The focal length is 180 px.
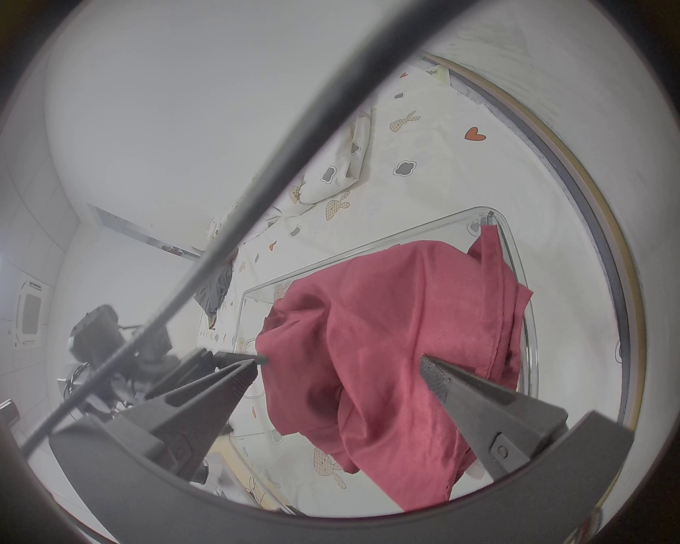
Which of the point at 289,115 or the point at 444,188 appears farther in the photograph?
the point at 289,115

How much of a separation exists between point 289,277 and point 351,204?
231 millimetres

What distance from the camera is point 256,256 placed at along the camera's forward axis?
70.9cm

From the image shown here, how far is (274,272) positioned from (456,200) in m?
0.495

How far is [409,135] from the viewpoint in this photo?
326 millimetres

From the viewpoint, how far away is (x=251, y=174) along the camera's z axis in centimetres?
108.6

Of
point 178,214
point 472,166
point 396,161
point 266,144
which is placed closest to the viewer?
point 472,166

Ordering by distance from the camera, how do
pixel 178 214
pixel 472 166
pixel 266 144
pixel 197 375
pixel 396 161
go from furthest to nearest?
pixel 178 214
pixel 266 144
pixel 396 161
pixel 472 166
pixel 197 375

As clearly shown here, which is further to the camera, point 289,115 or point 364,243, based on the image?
point 289,115

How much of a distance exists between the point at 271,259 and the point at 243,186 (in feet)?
3.134

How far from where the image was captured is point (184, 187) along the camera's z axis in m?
1.131

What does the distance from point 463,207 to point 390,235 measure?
117 mm

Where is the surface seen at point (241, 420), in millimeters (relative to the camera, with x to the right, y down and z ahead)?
(-313, 467, 441)

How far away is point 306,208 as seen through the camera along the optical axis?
1.645 ft

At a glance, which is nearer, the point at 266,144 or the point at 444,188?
the point at 444,188

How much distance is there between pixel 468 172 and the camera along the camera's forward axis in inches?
8.65

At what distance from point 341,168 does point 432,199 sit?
0.706ft

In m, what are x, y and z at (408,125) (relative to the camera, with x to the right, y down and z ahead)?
(0.159, -0.341, 0.339)

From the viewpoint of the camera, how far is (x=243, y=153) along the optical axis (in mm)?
933

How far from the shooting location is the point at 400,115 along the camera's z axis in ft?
1.215

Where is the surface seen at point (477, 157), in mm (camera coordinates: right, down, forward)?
(212, -177, 212)

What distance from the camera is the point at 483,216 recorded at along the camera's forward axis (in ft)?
0.624

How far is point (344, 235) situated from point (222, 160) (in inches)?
46.69
